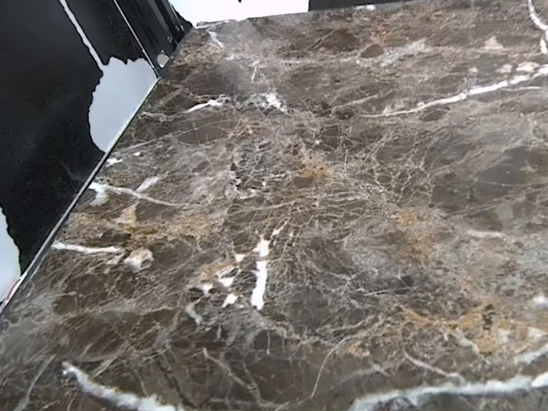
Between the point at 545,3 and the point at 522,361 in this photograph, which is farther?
the point at 545,3

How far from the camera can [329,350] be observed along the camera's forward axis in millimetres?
191

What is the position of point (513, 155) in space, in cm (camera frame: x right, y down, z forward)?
(12.7, -2.6, 22.2)

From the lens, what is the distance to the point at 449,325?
17.6 centimetres

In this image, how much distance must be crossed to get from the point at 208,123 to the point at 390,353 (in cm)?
20.6

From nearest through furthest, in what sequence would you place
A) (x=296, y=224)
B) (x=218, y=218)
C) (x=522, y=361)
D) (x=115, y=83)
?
(x=522, y=361)
(x=296, y=224)
(x=218, y=218)
(x=115, y=83)

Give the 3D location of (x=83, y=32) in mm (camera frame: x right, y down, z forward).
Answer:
(-142, -128, 428)

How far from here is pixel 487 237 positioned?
0.196 meters

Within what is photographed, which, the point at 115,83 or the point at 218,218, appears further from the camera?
the point at 115,83

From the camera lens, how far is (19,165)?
370 millimetres

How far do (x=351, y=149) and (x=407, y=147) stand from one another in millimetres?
33

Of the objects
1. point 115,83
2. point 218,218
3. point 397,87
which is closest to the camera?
point 218,218

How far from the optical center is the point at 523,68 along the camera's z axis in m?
0.265

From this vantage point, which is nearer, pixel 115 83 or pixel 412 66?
pixel 412 66

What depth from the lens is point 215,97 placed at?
35.3cm

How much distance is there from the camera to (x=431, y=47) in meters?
0.311

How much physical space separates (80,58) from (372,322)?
0.336 metres

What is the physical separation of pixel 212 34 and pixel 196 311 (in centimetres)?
26.1

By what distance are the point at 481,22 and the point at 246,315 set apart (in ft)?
0.833

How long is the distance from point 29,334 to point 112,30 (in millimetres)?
284

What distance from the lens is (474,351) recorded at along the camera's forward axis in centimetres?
16.5

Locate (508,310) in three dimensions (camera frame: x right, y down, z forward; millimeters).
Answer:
(95, 41, 170)

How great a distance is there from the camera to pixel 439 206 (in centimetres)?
21.8
